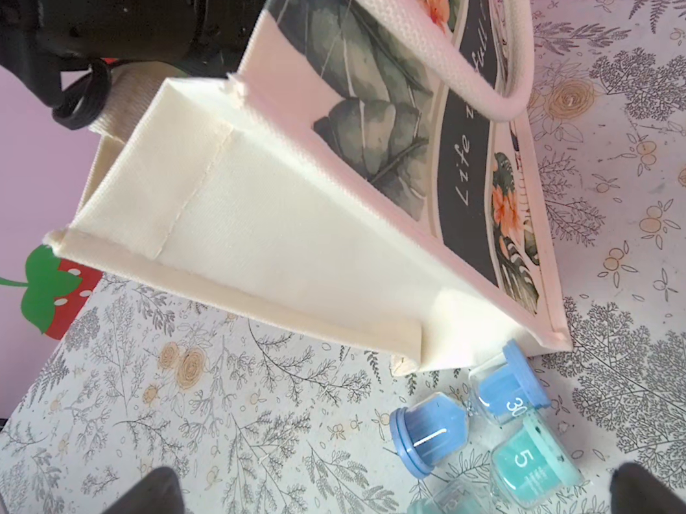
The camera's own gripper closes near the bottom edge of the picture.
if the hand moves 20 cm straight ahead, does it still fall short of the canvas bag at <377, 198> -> no
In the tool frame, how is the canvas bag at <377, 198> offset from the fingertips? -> left by 0.6 cm; up by 3.6 cm; forward by 7.5 cm
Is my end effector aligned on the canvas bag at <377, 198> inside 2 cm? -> no
